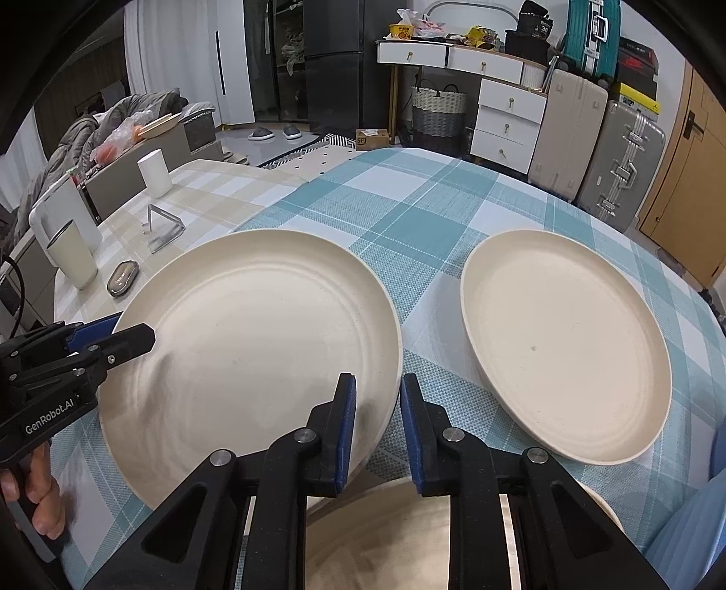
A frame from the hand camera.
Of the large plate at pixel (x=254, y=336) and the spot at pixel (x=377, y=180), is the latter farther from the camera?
yep
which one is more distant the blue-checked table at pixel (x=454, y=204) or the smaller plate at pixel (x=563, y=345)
the blue-checked table
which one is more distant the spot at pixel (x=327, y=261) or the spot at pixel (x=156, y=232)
the spot at pixel (x=156, y=232)
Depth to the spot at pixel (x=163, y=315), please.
17.4 cm
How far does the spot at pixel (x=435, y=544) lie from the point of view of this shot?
9.6 cm
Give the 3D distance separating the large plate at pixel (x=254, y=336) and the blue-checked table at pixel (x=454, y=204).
25.1 cm
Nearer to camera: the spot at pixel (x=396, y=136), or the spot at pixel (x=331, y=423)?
the spot at pixel (x=331, y=423)
